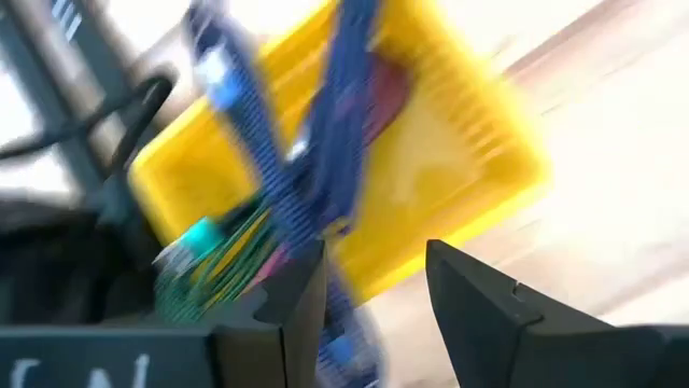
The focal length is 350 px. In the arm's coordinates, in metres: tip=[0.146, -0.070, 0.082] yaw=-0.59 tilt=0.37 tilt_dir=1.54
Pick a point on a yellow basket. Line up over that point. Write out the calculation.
Yellow basket: pixel (455, 170)
Where the gripper would land: (398, 225)
Gap right in the image ≈ 0.031 m
Gap up in the image ≈ 0.031 m
Image right, in the arm's axes = (cos(yaw), sin(yaw)) = (cos(-0.59), sin(-0.59)) = (0.831, -0.556)
Image up, in the arm's axes = (-sin(yaw), cos(yaw)) = (0.556, 0.831)
Move = gap right × image right + gap up × image up = 0.031 × (0.831, -0.556) + 0.031 × (0.556, 0.831) = (0.043, 0.009) m
Goal = tip + move = (0.146, -0.070) + (0.043, 0.009) = (0.189, -0.061) m
Length of the move = √(0.043² + 0.009²) = 0.044 m
Lined up before moving (within 0.02 m)? 0.044 ≥ 0.02, so no
